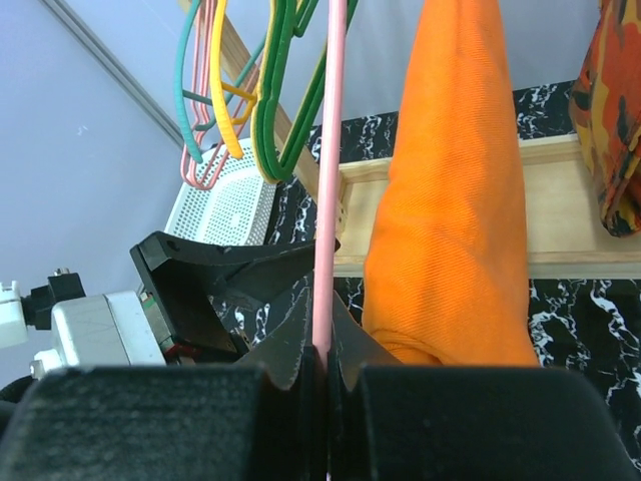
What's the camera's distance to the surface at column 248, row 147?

Approximately 95.7 cm.

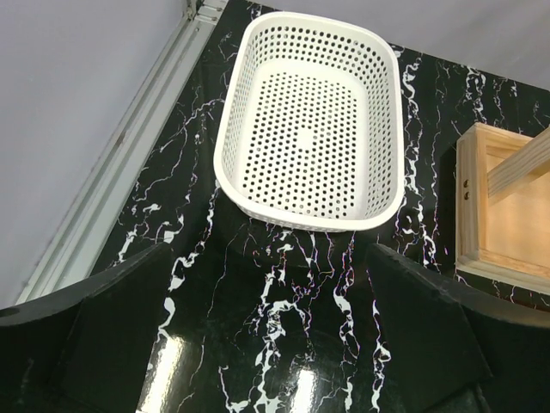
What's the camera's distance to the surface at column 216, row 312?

Approximately 41.3 cm.

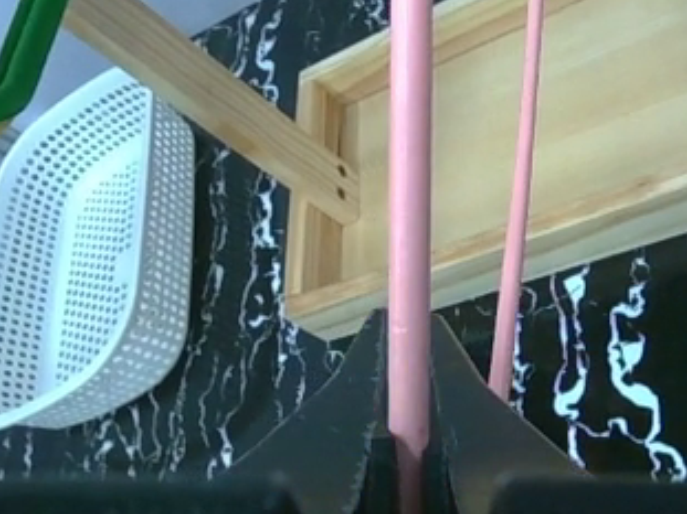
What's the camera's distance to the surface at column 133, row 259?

Approximately 71.9 cm.

